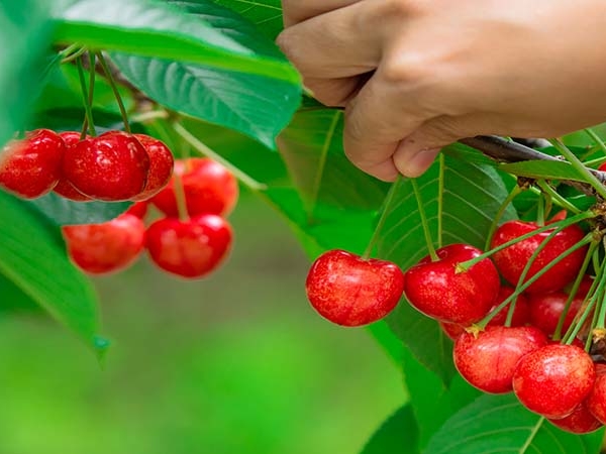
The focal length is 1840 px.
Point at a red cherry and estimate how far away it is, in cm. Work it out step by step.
Location: (354, 288)
Edge pixels: (308, 284), (402, 292)
Size in the image = sqrt((402 - 308)**2 + (292 - 284)**2) = 94 px
True size ~ 2.3 cm
Distance = focal length * true size / size in the image = 1840 * 2.3 / 94 = 45.0 cm
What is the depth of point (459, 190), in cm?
49.0
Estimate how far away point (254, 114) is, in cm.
37.5
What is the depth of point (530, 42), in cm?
37.4
